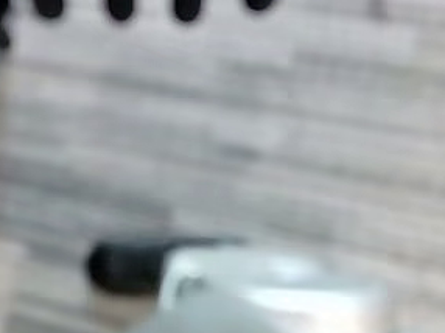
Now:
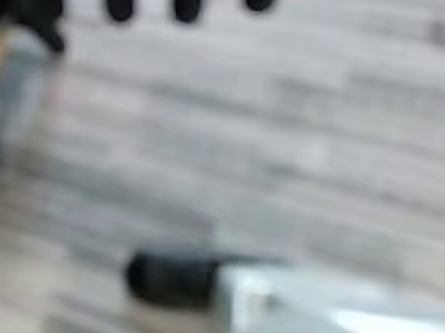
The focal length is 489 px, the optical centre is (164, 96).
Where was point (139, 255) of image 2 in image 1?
[99, 246]
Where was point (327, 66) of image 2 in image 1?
[273, 46]
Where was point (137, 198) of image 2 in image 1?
[94, 190]
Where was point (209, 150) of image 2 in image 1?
[162, 136]
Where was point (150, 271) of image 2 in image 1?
[111, 261]
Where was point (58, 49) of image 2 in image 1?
[4, 44]
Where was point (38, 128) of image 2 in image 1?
out of view
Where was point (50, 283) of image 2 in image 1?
[10, 283]
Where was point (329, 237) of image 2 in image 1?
[282, 212]
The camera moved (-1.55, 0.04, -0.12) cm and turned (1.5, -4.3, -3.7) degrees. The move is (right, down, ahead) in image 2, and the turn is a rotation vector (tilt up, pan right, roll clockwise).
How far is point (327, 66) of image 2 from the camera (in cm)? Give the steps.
Match in image 1: (273, 46)
Lens distortion: small
Corrected for the turn = (273, 46) rotated by (-1.5, 4.3, 3.7) degrees = (315, 66)
Disparity in x = 315 − 327 = -12 px
Pixels from centre = 315 − 164 = 151 px
Depth = (focal length × move right − pixels from centre × move ahead) / disparity = (489 × (-1.55) − 151 × (-0.12)) / (-12) = (-757.95 − (-18.12)) / (-12) = -739.83 / (-12) = 61.7 cm
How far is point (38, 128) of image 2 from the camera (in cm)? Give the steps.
Match in image 1: out of view, so can't triangulate
Depth ≈ 66.1 cm
